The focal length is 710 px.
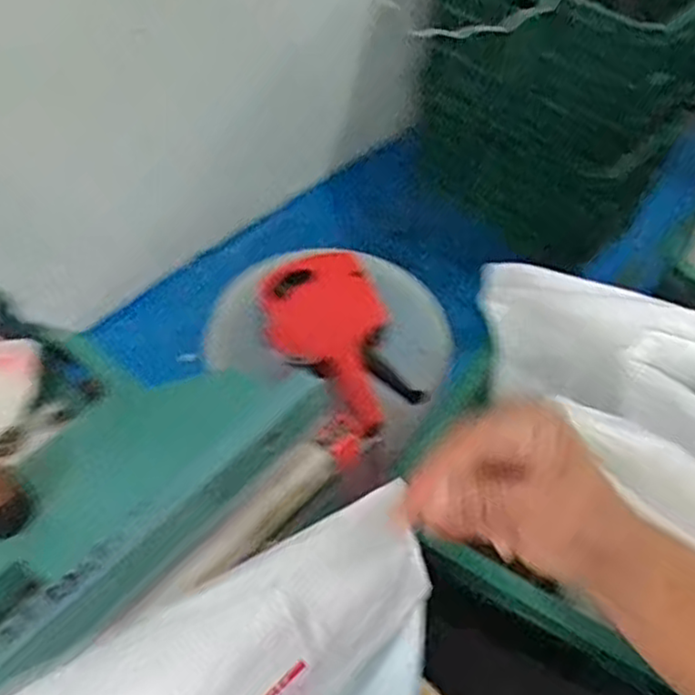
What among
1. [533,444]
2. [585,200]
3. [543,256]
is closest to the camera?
[533,444]

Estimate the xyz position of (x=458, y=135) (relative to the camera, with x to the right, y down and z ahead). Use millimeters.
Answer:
(239, -458, 1538)

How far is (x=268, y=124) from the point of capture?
1487 mm

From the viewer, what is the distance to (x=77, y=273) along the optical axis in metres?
1.580

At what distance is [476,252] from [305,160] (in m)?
0.483

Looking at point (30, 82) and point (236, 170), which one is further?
point (236, 170)

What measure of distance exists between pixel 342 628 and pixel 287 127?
1.297 metres

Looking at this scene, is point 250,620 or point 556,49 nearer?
point 250,620

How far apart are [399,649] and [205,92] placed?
4.234 feet

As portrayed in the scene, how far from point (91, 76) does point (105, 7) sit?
0.133 metres

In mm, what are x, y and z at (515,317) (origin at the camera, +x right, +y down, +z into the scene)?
(168, -30, 712)

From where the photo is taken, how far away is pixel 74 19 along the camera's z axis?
1.349 metres

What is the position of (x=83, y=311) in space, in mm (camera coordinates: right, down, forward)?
(-592, -80, 1591)

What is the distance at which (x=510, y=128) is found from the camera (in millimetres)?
1464

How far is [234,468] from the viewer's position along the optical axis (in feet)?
1.412

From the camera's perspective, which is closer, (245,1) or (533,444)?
(533,444)

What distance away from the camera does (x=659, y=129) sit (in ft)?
4.191

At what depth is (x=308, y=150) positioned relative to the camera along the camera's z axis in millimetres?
1543

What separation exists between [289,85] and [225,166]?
0.764 ft

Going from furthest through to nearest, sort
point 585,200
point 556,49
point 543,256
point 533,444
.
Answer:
1. point 543,256
2. point 585,200
3. point 556,49
4. point 533,444

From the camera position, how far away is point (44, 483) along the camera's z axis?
0.402 metres

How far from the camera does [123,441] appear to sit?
0.424 m

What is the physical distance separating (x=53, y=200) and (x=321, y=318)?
104.1cm
